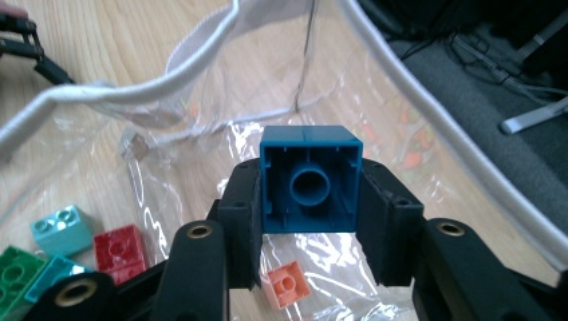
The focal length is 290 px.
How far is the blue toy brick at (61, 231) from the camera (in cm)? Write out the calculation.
Physical size ~ 3.5 cm
Edge pixels: (53, 213), (72, 253)
Size in the image = sqrt((72 - 53)**2 + (253 - 213)**2) = 44 px
Depth = focal length * physical size / size in the image = 290 * 3.5 / 44 = 23.1 cm
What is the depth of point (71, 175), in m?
0.270
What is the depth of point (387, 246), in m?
0.073
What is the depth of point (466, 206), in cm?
34.8
